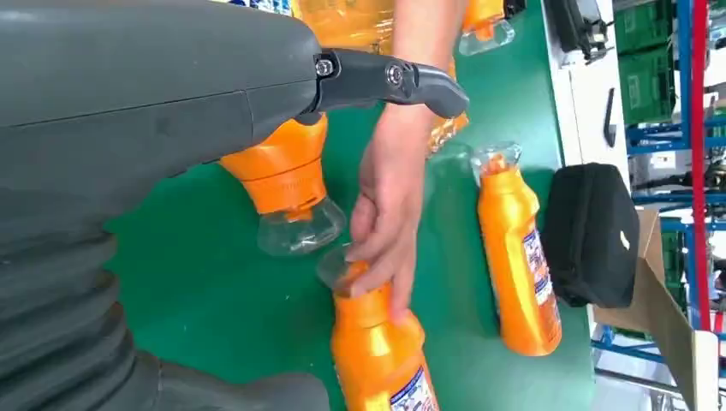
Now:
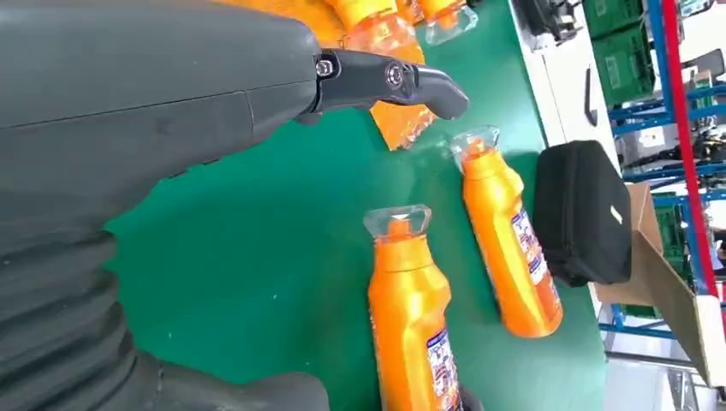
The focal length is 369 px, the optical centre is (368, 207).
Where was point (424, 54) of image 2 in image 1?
[455, 64]
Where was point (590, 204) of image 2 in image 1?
[601, 228]
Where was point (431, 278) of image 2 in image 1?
moved
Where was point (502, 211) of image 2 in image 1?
[515, 230]
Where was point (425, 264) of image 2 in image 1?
moved
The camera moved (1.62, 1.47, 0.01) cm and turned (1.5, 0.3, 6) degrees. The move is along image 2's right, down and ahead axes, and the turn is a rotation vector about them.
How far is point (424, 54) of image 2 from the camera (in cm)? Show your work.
Match in image 1: (455, 64)
Lens distortion: small
Without the rotation = (455, 64) rotated by (-1.5, -0.3, -6) degrees = (437, 67)
Disparity in x = 437 - 424 = 13 px
Pixels from centre = 437 - 368 = 69 px
Depth = (focal length * move right - pixels from centre * move ahead) / disparity = (369 * 1.62 - 69 * 0.01) / 13 = (597.78 - 0.69) / 13 = 597.09 / 13 = 45.9 cm
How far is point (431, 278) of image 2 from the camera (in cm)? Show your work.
Match in image 1: it moved, so can't triangulate
Depth: about 29.5 cm
